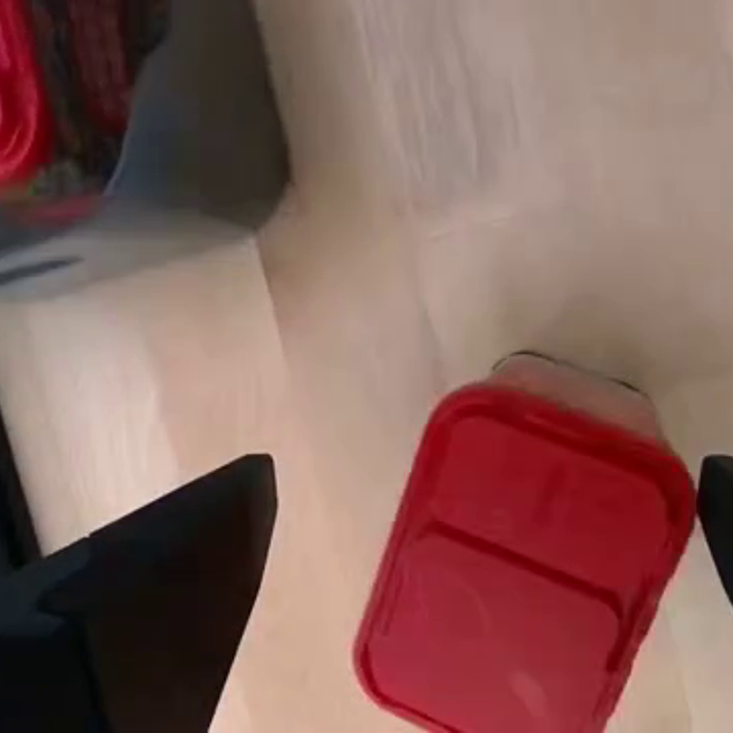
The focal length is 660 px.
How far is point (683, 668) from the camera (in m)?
0.19
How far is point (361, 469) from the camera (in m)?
0.20
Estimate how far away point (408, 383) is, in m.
0.20
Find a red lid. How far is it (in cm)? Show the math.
Pixel: (542, 528)
Endpoints: (394, 532), (652, 618)
Size in the image = sqrt((652 - 394)^2 + (618 - 532)^2) = 272 px
Actual size ≈ 4.6 cm
Depth = focal length * actual size / size in the image = 660 * 4.6 / 272 = 11.2 cm
